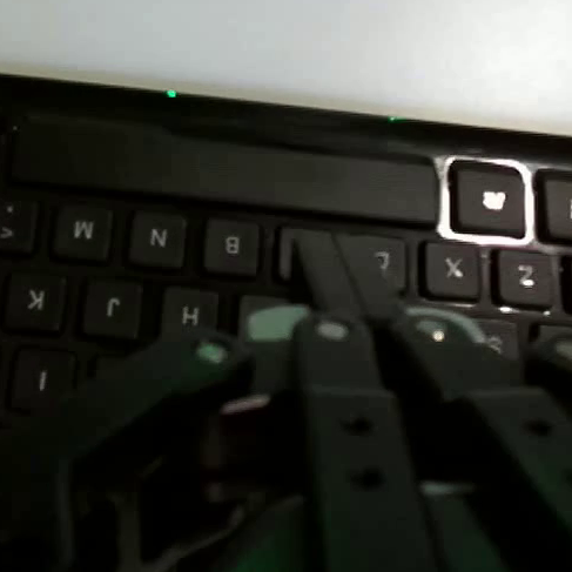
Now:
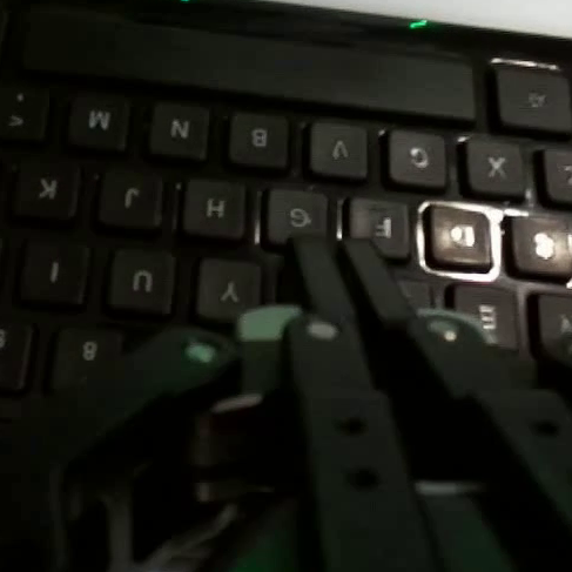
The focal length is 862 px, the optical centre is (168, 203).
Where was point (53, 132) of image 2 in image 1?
[40, 243]
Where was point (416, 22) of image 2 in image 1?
[387, 120]
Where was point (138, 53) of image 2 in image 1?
[120, 162]
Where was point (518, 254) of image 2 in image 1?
hidden
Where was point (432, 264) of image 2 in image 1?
hidden
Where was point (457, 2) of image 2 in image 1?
[426, 93]
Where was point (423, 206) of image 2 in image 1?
hidden
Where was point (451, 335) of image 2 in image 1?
on the gripper
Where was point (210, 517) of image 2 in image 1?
on the gripper
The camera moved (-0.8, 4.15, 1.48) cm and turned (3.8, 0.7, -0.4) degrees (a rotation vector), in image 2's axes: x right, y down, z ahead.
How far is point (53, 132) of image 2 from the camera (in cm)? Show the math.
In image 1: (40, 243)
Lens distortion: small
Without the rotation = (40, 243) rotated by (-3.8, -0.7, 0.4) degrees = (28, 300)
Disparity in y = 300 - 132 = 168 px
Pixels from centre = 300 - 203 = 97 px
Depth = (focal length * move down - pixels from centre * move ahead) / disparity = (862 * 4.15 - 97 * 1.48) / 168 = (3577.3 - 143.56) / 168 = 3433.74 / 168 = 20.4 cm
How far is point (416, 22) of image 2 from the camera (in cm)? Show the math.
In image 1: (387, 120)
Lens distortion: small
Without the rotation = (387, 120) rotated by (-3.8, -0.7, 0.4) degrees = (375, 179)
Disparity in y = 179 - 22 = 157 px
Pixels from centre = 179 - 203 = -24 px
Depth = (focal length * move down - pixels from centre * move ahead) / disparity = (862 * 4.15 - (-24) * 1.48) / 157 = (3577.3 - (-35.52)) / 157 = 3612.82 / 157 = 23.0 cm
